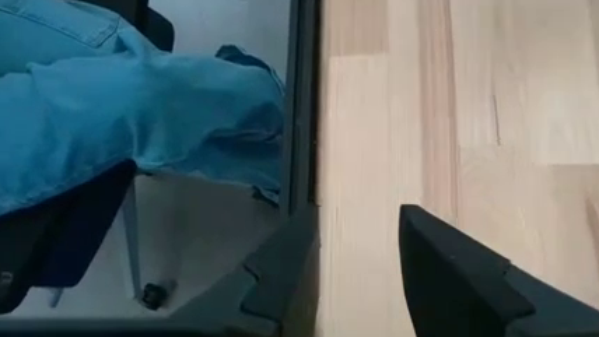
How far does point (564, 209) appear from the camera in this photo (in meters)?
0.271

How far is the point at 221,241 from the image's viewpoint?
1134 mm

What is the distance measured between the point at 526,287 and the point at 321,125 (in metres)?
0.258

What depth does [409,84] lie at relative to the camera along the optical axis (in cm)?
30.8

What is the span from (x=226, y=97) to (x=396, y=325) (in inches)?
15.07

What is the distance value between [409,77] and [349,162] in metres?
0.073

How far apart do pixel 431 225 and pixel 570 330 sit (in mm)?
41

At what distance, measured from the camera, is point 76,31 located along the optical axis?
614 mm

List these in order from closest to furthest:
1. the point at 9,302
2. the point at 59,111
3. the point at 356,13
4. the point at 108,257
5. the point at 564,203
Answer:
the point at 564,203 → the point at 356,13 → the point at 59,111 → the point at 9,302 → the point at 108,257

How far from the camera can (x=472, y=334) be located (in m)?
0.067

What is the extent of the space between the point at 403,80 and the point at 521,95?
78 millimetres

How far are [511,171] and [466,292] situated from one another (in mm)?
241

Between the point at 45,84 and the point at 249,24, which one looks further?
the point at 249,24

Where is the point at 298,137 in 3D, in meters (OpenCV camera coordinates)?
(0.000, -0.022, 0.316)

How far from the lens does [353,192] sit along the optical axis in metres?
0.303

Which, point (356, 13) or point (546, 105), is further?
point (356, 13)

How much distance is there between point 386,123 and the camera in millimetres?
306

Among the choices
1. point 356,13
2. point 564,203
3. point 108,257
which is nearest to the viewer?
point 564,203

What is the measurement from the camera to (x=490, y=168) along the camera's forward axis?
0.285 m

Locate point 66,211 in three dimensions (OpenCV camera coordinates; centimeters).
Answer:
(-27.8, 5.1, 56.0)

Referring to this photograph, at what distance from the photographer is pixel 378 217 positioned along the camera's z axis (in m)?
0.296

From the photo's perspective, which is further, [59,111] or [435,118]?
[59,111]

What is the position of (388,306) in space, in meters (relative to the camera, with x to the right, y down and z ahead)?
(0.056, 0.086, 0.284)
